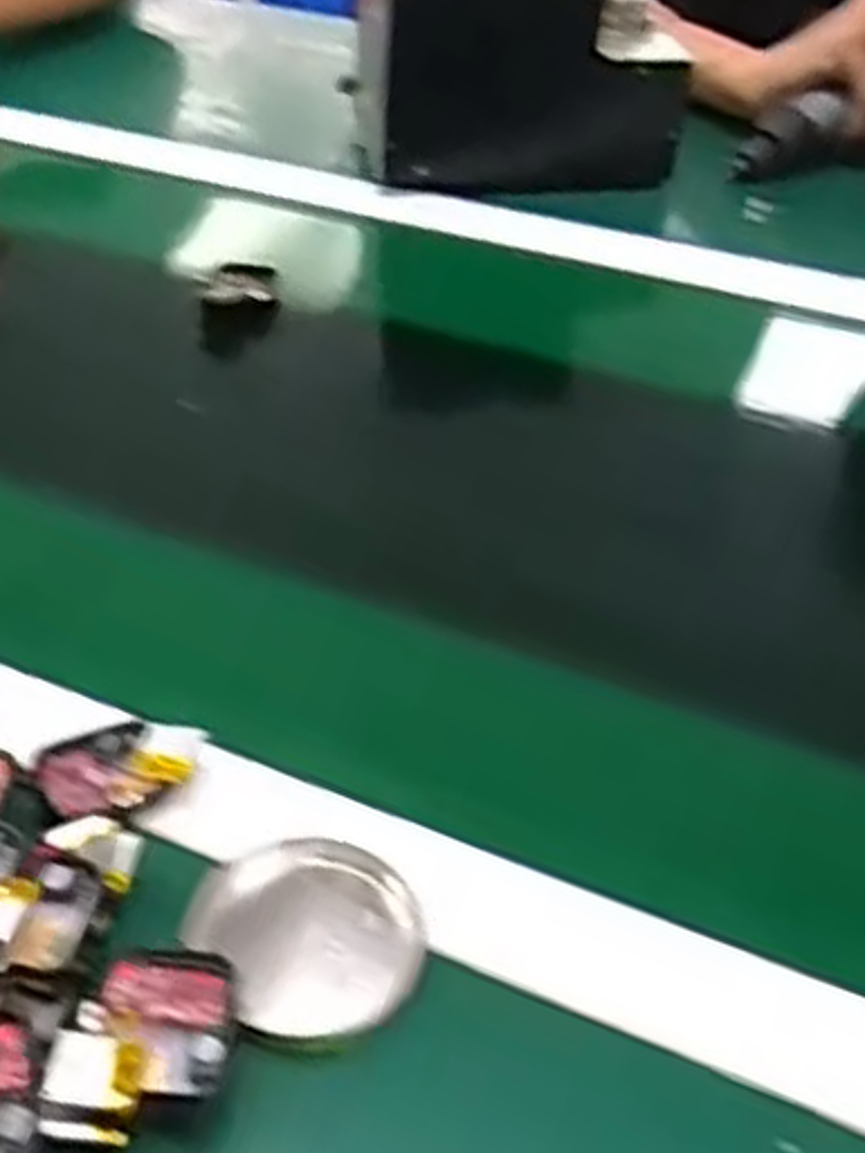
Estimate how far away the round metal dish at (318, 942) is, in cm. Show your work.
Edge pixels: (179, 941), (428, 941)
Actual span ≈ 7.2 cm
Span in pixels = 428 − 179 = 249 px
Focal length ≈ 1420 px
Depth = focal length × actual span ÷ span in pixels = 1420 × 7.2 ÷ 249 = 41.1 cm
